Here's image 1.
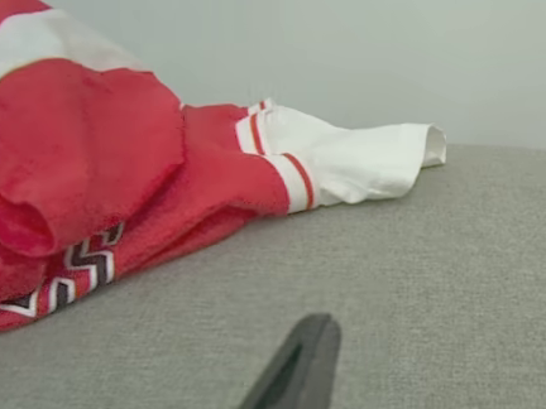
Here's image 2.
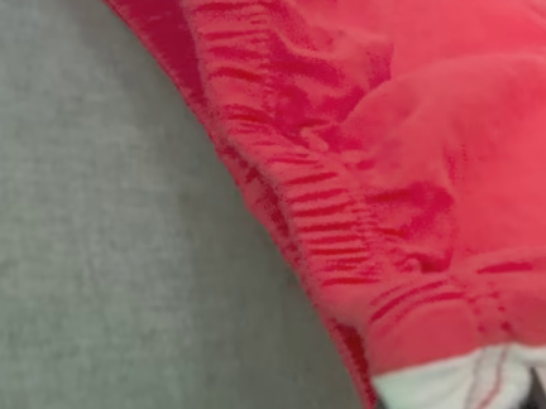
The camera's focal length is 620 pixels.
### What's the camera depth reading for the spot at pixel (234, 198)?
158 mm

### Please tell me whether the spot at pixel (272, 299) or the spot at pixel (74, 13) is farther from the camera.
The spot at pixel (74, 13)

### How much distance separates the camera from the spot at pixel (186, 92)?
169 mm

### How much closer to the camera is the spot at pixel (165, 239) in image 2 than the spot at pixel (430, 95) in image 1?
517 mm

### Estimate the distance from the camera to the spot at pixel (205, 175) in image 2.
159 mm

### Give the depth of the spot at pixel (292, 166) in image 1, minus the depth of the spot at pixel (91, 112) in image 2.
159 mm

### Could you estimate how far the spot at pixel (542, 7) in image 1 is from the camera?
591 mm

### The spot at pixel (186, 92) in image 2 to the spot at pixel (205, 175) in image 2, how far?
23 mm

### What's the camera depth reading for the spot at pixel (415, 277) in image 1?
268 mm

